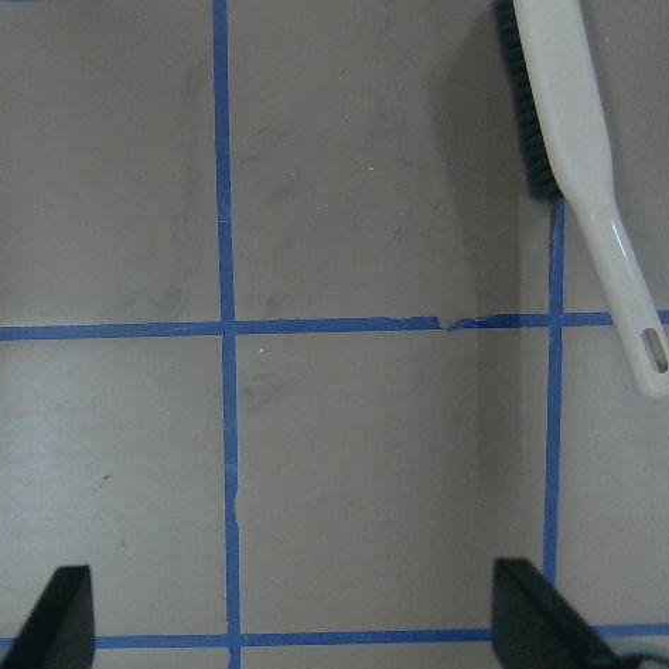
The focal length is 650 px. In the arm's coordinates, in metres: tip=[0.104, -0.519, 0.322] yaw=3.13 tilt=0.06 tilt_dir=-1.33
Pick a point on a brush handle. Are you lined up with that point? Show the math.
Brush handle: at (631, 307)
Going straight down, the gripper lands at: (266, 404)
Offset right in the picture ≈ 0.222 m
Offset up in the picture ≈ 0.068 m
Picture right, in the arm's axes = (cos(yaw), sin(yaw)) = (cos(3.13), sin(3.13)) = (-1.000, 0.012)
Picture up, in the arm's axes = (-sin(yaw), cos(yaw)) = (-0.012, -1.000)
Move = offset right × picture right + offset up × picture up = 0.222 × (-1.000, 0.012) + 0.068 × (-0.012, -1.000) = (-0.223, -0.065) m
New position = tip + move = (0.104, -0.519) + (-0.223, -0.065) = (-0.119, -0.584) m
Distance to move = √((-0.223)² + (-0.065)²) = 0.232 m
Lined up (within 0.02 m)? 0.232 ≥ 0.02, so no
